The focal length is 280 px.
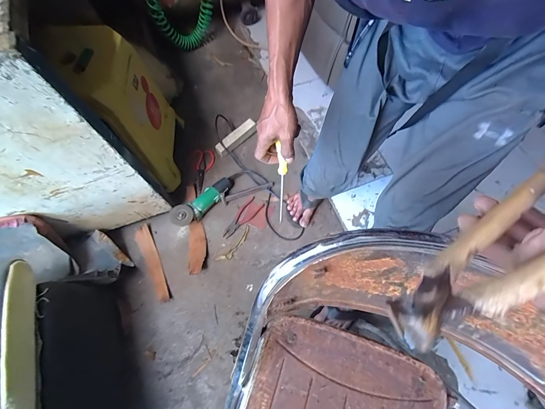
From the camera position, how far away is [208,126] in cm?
122.3

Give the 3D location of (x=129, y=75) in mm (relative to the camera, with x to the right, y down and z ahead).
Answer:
(-418, -375, 822)

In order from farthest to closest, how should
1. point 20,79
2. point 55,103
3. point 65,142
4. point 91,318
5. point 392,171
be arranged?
point 392,171, point 91,318, point 65,142, point 55,103, point 20,79

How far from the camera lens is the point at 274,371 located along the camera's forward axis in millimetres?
530

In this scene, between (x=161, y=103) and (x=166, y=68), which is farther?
(x=166, y=68)

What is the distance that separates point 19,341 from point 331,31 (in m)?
1.25

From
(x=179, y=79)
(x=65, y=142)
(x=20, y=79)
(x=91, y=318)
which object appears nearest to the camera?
(x=20, y=79)

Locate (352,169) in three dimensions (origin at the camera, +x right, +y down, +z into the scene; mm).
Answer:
(183, -78, 641)

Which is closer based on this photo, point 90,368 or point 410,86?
point 410,86

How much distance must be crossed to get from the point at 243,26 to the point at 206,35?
8.23 inches

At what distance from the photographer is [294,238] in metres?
1.06

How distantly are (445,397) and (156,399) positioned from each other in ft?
2.59

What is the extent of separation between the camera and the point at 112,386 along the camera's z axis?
75.6 cm

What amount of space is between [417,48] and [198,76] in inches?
44.17

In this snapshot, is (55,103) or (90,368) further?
(90,368)

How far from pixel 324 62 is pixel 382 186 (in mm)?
545

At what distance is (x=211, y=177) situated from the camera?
114.3 cm

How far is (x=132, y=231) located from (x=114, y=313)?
0.29 meters

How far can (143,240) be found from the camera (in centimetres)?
103.5

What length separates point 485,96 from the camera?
0.44 metres

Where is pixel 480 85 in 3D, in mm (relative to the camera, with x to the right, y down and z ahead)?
(326, -186, 441)

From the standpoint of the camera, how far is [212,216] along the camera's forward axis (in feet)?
3.50

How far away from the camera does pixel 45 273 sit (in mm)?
921
